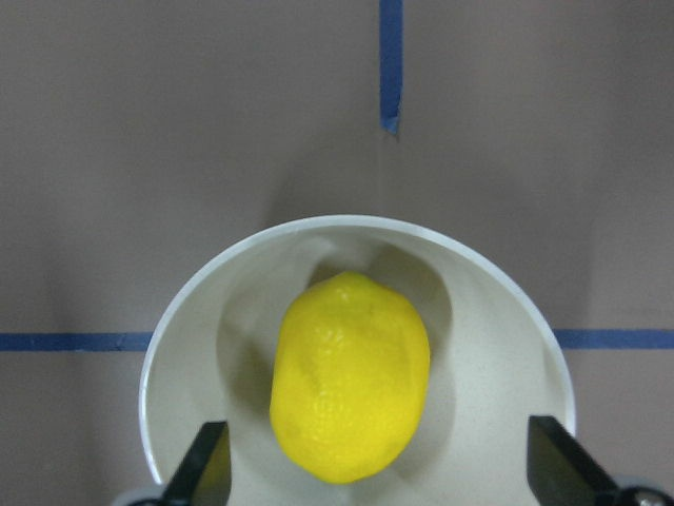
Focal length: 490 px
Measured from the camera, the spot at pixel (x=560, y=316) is 0.227m away.
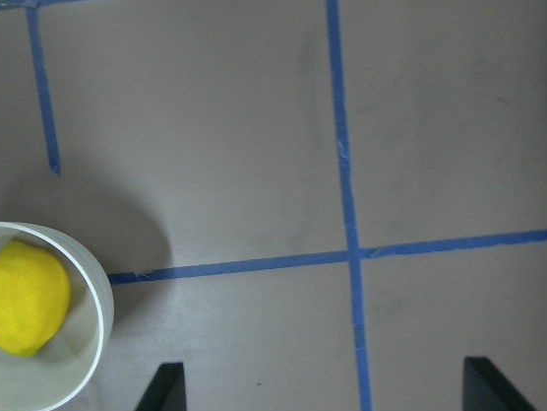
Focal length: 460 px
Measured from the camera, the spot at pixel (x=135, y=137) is 0.387m away.
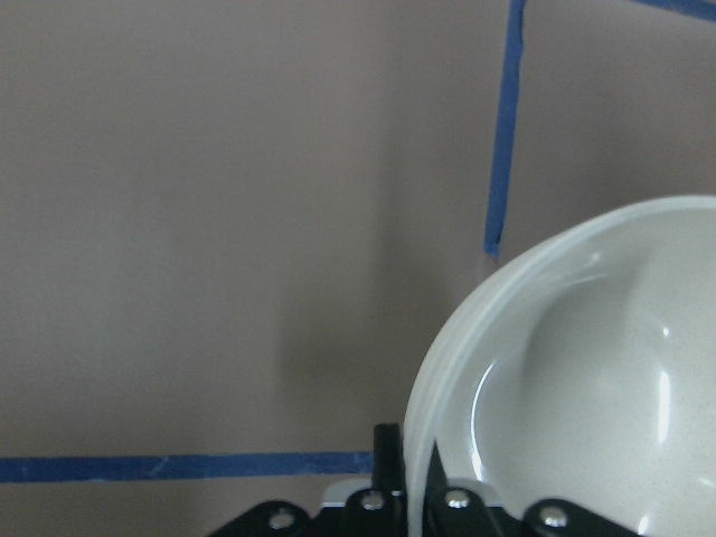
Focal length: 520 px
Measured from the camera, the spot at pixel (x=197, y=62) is 0.208m away.
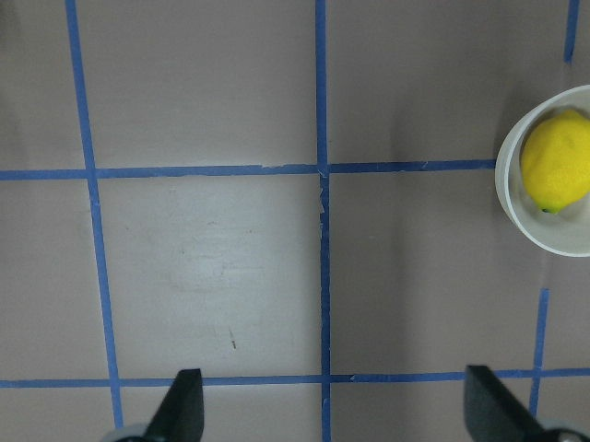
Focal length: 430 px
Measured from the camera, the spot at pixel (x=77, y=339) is 0.478m away.
